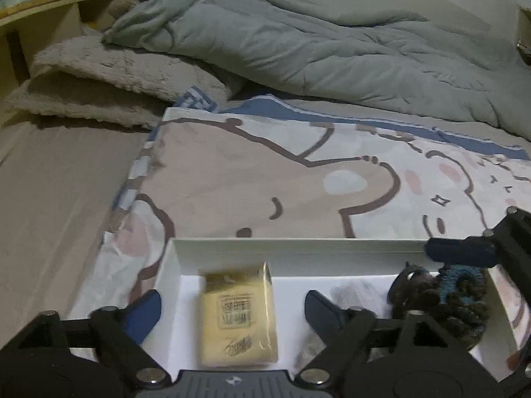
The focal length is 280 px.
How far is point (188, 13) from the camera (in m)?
0.401
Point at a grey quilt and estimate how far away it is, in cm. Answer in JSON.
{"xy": [395, 61], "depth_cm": 51.8}
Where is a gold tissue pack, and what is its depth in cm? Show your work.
Position in the image: (236, 300)
Opposite edges: (202, 318), (274, 312)
Size in the image = √((274 − 202)² + (318 − 312)²) = 72 px
Actual size ≈ 5.5 cm
Depth = focal length × actual size ÷ size in the image = 280 × 5.5 ÷ 72 = 21.4 cm
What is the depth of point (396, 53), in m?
0.571
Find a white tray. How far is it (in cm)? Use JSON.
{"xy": [302, 264], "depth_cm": 24.3}
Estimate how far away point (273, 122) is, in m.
0.402
